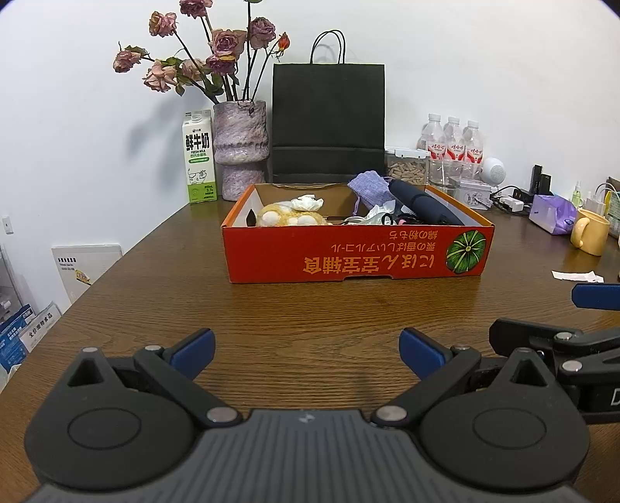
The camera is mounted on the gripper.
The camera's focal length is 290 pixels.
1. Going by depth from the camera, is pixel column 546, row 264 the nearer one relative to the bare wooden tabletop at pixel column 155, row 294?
No
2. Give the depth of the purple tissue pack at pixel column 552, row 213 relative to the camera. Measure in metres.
Approx. 0.483 metres
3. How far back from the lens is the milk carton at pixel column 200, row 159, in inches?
Approx. 25.4 inches
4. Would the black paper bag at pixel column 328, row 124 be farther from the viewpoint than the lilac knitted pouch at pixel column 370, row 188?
Yes
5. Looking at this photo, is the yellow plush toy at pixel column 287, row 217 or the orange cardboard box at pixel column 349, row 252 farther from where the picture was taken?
The yellow plush toy
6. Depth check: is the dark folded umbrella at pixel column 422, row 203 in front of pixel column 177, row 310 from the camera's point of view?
No
